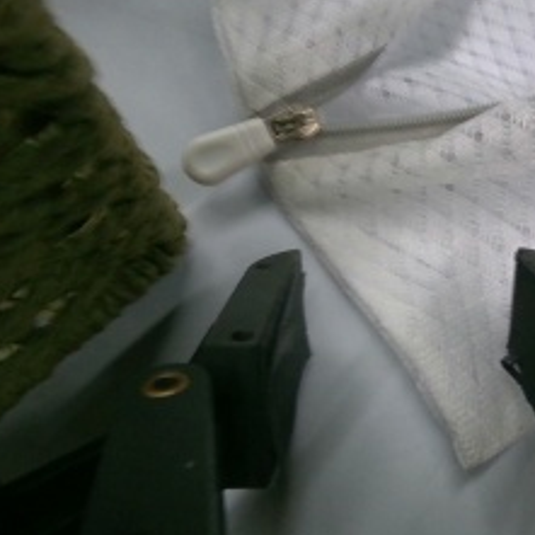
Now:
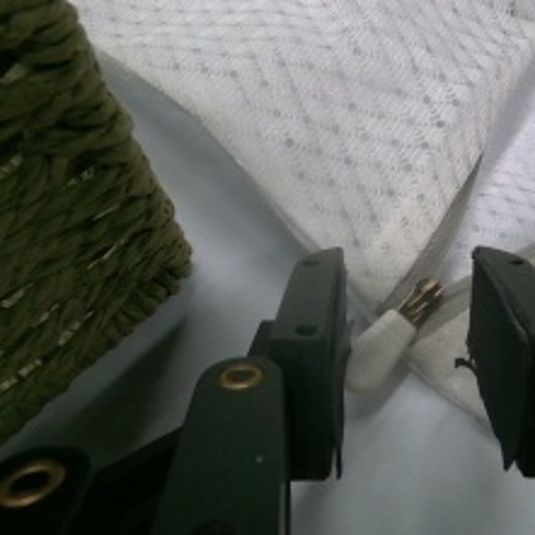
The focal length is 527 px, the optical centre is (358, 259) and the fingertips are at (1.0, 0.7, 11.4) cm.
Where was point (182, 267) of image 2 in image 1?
[175, 243]
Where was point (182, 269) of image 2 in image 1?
[175, 245]
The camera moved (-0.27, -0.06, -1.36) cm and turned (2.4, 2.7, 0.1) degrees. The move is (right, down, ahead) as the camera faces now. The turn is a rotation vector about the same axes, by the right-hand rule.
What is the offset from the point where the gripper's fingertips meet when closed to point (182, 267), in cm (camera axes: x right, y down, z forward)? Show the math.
In image 1: (175, 243)
Lens distortion: small
Corrected for the turn = (175, 243) rotated by (-2.4, -2.7, -0.1) degrees = (147, 265)
Disparity in x = 147 - 182 = -35 px
Pixels from centre = 147 - 358 = -211 px
Depth = (focal length · move right - pixels from centre · move ahead) / disparity = (527 · (-0.27) - (-211) · (-1.36)) / (-35) = (-142.29 - 286.96) / (-35) = -429.25 / (-35) = 12.3 cm
Right of the camera = (x - centre x) · depth / focal length = (182 - 358) · 12.3 / 527 = -4.1 cm
Down from the camera = (y - centre y) · depth / focal length = (267 - 259) · 12.3 / 527 = 0.2 cm
From the fingertips = (right, down, depth) - fingertips = (-4.1, 0.2, 12.3) - (1.0, 0.7, 11.4) = (-5.1, -0.5, 0.9) cm
Between the fingers? no
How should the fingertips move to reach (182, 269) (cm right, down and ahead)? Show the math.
In image 1: (175, 245)
Lens distortion: small
Corrected for the turn = (175, 245) rotated by (-2.4, -2.7, -0.1) degrees = (147, 267)
Disparity in x = 147 - 182 = -35 px
Pixels from centre = 147 - 358 = -211 px
Depth = (focal length · move right - pixels from centre · move ahead) / disparity = (527 · (-0.27) - (-211) · (-1.36)) / (-35) = (-142.29 - 286.96) / (-35) = -429.25 / (-35) = 12.3 cm
Right of the camera = (x - centre x) · depth / focal length = (182 - 358) · 12.3 / 527 = -4.1 cm
Down from the camera = (y - centre y) · depth / focal length = (269 - 259) · 12.3 / 527 = 0.2 cm
From the fingertips = (right, down, depth) - fingertips = (-4.1, 0.2, 12.3) - (1.0, 0.7, 11.4) = (-5.1, -0.5, 0.9) cm
Between the fingers? no
